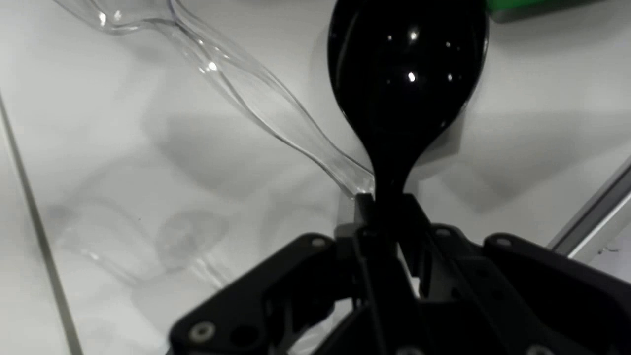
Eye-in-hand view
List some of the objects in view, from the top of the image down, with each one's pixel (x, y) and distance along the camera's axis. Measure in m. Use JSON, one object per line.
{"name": "clear plastic spoon", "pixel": [241, 79], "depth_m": 0.203}
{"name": "metal strip", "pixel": [611, 199], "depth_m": 0.197}

